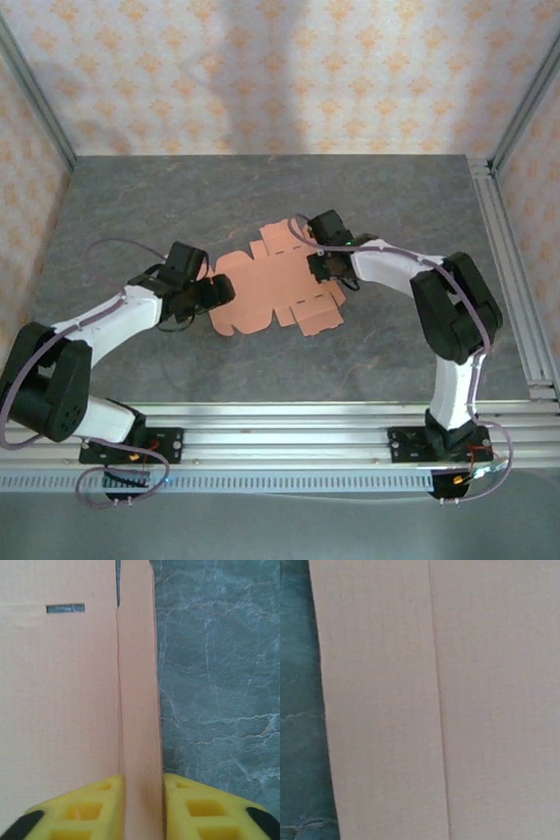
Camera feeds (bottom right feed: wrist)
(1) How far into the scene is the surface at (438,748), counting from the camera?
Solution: Its depth is about 140 mm.
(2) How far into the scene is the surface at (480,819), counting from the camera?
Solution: Its depth is about 145 mm.
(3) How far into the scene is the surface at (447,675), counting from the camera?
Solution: Its depth is about 141 mm.
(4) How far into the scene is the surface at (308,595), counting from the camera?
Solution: Its depth is about 125 mm.
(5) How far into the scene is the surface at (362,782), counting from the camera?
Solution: Its depth is about 131 mm.
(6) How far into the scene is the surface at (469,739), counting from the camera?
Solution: Its depth is about 144 mm.
